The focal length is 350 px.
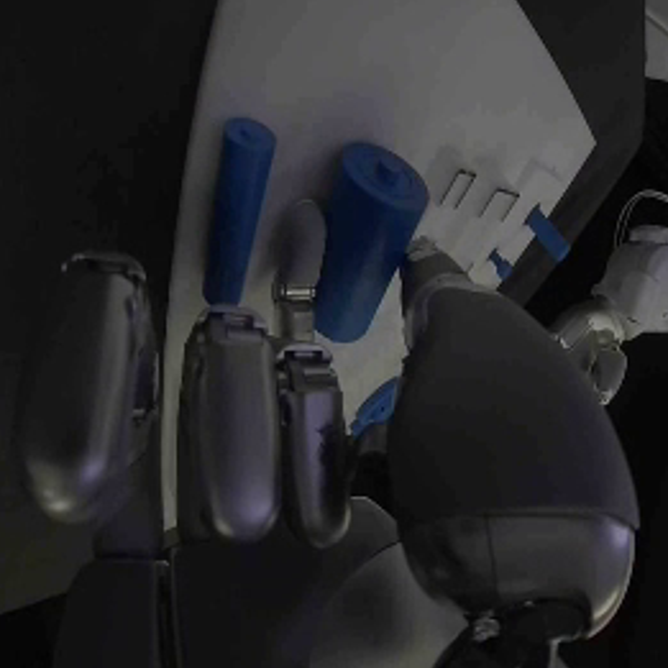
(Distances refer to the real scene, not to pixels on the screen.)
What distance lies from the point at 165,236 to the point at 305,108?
0.05 meters

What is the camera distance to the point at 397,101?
10.2cm

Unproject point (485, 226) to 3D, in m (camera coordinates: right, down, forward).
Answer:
(0.094, -0.052, 0.197)

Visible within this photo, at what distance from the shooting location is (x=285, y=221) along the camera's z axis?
11.1cm

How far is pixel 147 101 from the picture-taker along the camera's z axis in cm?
6.5

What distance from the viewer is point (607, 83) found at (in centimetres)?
20.9

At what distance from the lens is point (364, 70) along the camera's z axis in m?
0.09

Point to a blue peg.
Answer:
(362,236)

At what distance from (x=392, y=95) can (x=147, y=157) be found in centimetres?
7.5

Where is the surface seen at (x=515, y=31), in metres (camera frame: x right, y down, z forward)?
(0.075, -0.099, 0.108)

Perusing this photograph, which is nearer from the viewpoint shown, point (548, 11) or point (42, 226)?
point (42, 226)

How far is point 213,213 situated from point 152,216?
1.7 cm

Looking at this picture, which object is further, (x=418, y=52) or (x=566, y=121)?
(x=566, y=121)

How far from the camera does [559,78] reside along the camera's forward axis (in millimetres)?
153

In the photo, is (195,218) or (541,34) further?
(541,34)

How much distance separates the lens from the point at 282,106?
0.270 ft

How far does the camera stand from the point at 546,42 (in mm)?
124

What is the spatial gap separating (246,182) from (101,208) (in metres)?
0.04
